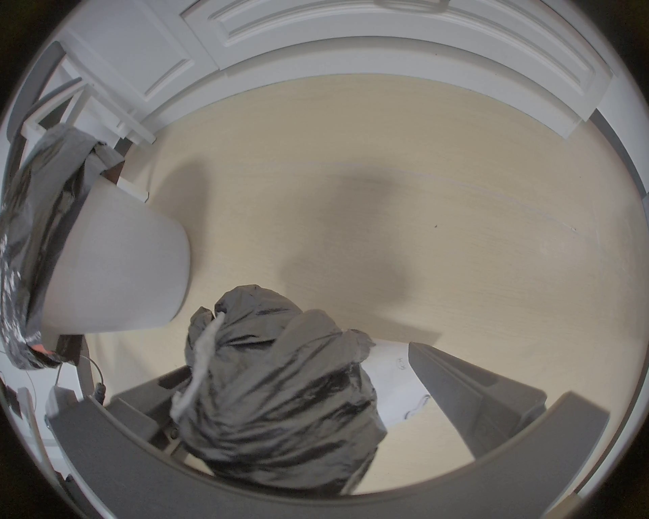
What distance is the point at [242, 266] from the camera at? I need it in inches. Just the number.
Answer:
7.6
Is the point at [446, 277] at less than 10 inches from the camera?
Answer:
yes
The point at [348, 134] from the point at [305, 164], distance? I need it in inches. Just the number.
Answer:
2.9
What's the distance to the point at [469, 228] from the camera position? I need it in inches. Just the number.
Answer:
5.9
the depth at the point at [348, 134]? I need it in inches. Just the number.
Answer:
8.0
